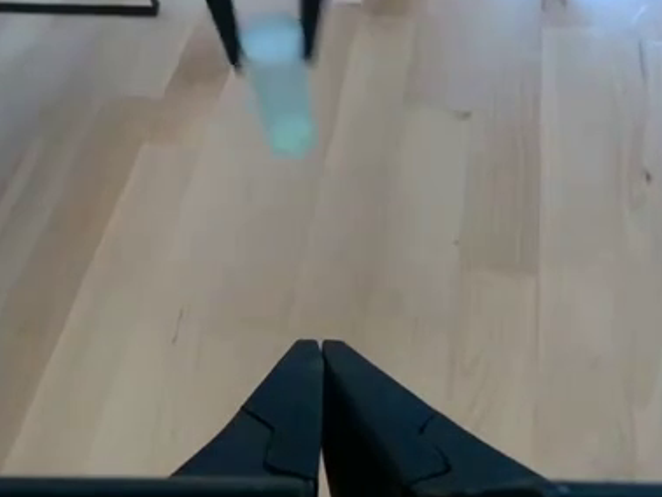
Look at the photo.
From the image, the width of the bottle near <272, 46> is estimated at 0.02 meters.
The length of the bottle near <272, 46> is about 0.07 meters.
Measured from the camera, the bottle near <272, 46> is 0.23 meters away.
